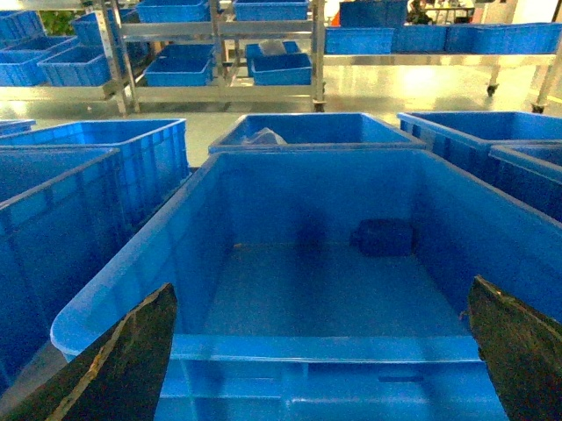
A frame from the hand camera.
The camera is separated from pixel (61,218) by 0.42 m.
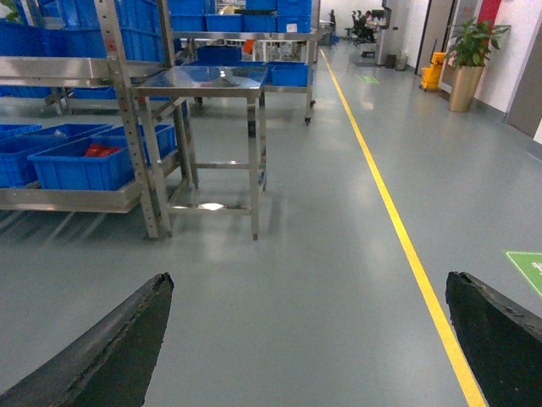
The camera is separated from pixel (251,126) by 1.50 m.
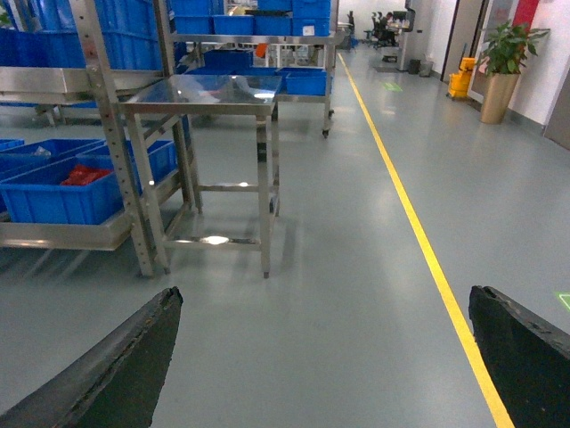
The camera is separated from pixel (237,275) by 1.67 m.
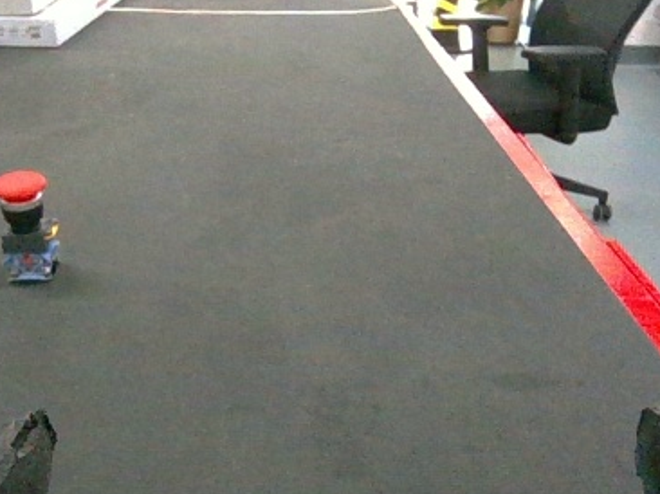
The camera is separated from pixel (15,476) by 0.08 m.
